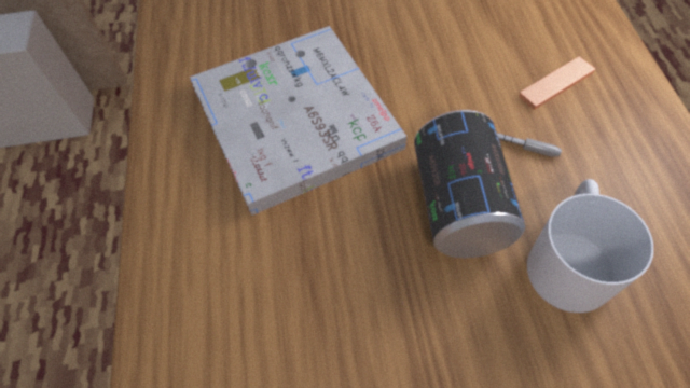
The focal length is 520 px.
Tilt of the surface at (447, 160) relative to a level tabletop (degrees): 31
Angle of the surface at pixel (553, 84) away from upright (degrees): 90
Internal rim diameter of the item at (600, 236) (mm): 72
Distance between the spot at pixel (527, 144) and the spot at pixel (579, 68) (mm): 125
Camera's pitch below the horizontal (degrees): 59
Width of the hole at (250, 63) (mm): 13
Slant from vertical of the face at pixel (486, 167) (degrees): 75
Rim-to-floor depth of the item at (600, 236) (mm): 64
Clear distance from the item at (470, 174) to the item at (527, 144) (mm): 26
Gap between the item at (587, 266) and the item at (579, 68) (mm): 118
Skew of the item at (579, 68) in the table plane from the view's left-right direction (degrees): 34
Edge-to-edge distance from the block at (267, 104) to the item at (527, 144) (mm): 88
